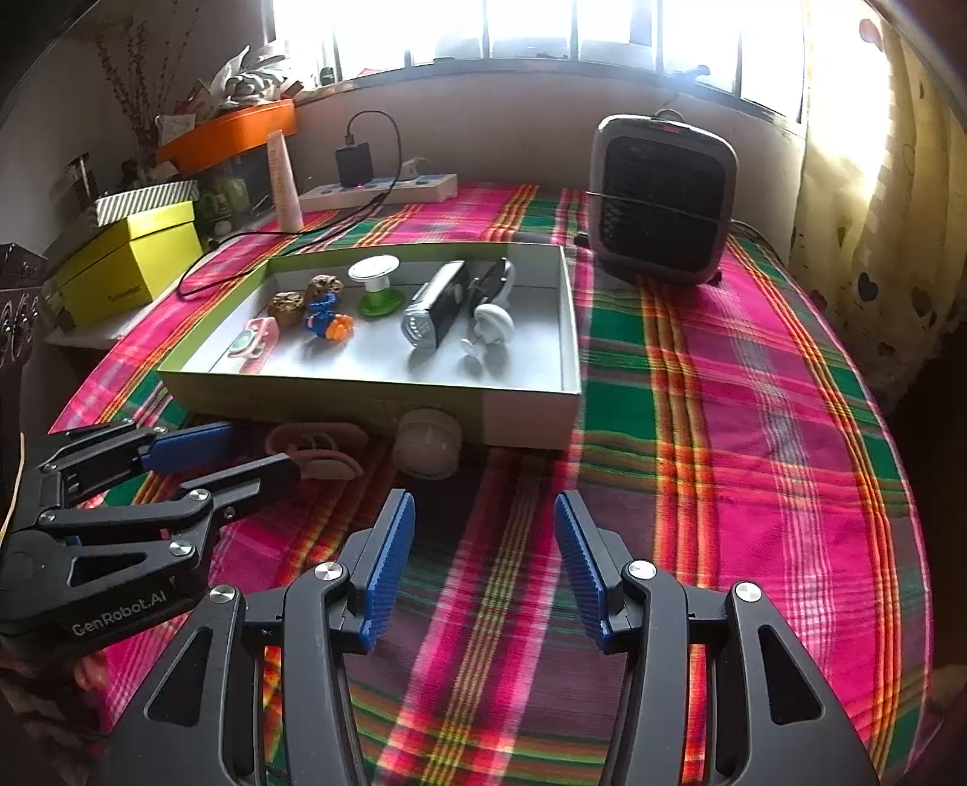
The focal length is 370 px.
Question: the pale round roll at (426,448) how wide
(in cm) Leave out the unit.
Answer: 2.7

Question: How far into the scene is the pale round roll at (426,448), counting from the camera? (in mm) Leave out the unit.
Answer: 140

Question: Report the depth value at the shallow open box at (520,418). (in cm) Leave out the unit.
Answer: 14.9

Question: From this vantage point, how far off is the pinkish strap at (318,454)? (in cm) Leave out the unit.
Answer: 14.7

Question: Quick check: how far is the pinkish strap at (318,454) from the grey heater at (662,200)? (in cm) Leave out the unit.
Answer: 27.9

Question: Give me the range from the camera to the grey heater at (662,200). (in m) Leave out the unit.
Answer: 0.223

